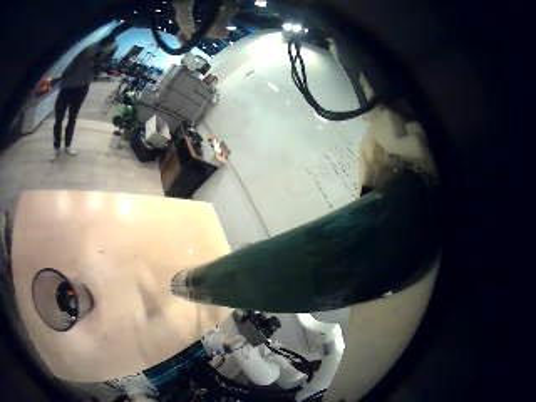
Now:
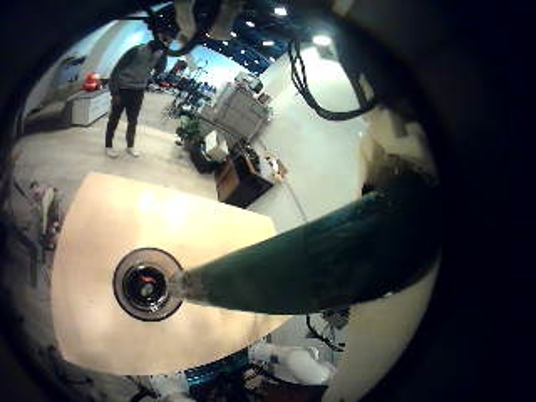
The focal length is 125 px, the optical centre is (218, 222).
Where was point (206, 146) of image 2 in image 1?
[146, 133]
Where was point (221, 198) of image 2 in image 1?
[166, 188]
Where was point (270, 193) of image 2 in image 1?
[214, 177]
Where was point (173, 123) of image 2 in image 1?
[116, 111]
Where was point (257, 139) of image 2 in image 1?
[202, 122]
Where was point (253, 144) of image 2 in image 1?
[198, 128]
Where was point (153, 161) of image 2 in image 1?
[91, 157]
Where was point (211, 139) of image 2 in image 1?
[151, 125]
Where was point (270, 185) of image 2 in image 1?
[214, 168]
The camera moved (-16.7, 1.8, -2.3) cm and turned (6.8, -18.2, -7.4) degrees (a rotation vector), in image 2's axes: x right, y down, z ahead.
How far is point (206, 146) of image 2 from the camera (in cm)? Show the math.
Match in image 1: (146, 133)
Lens distortion: too large to triangulate
Depth by eye ~ 171.9 cm
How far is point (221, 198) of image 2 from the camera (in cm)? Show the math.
Match in image 1: (166, 188)
Lens distortion: small
With the camera's turn undone = (166, 188) rotated by (-6.8, 18.2, 7.4) degrees = (212, 202)
Parallax in x = 212 - 221 = -9 px, too small to triangulate
Depth by eye ~ 179.1 cm
